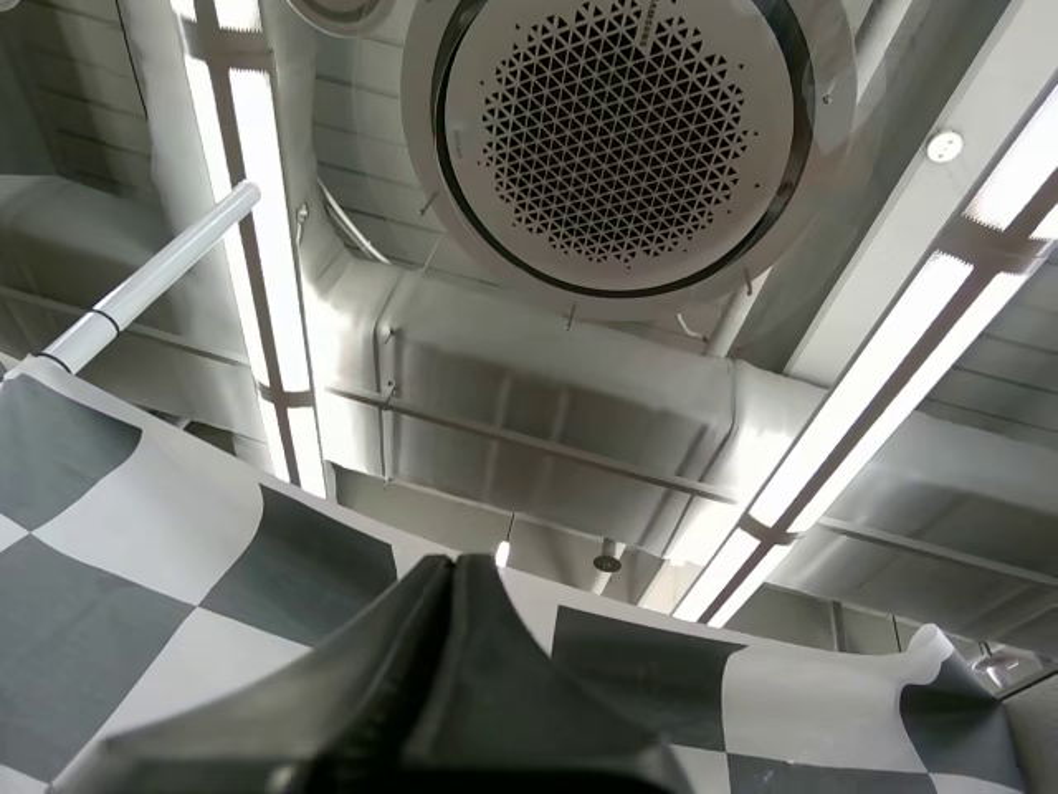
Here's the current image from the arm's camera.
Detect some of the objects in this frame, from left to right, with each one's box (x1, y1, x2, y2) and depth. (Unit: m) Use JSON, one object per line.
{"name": "black and white checkered sheet", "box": [0, 362, 1023, 794], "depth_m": 0.568}
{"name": "white metal pole", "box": [40, 182, 261, 374], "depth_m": 0.643}
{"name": "fluorescent light fixture", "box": [185, 55, 269, 385], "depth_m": 1.516}
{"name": "fluorescent light fixture", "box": [230, 69, 311, 392], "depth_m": 1.512}
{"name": "fluorescent light fixture", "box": [258, 395, 289, 481], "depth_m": 2.346}
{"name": "fluorescent light fixture", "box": [288, 407, 327, 498], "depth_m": 2.369}
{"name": "fluorescent light fixture", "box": [673, 529, 760, 620], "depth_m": 1.803}
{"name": "fluorescent light fixture", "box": [708, 546, 792, 629], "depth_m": 1.768}
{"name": "fluorescent light fixture", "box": [751, 253, 972, 528], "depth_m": 1.314}
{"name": "fluorescent light fixture", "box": [789, 273, 1028, 533], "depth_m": 1.227}
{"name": "fluorescent light fixture", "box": [964, 89, 1058, 232], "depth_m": 1.082}

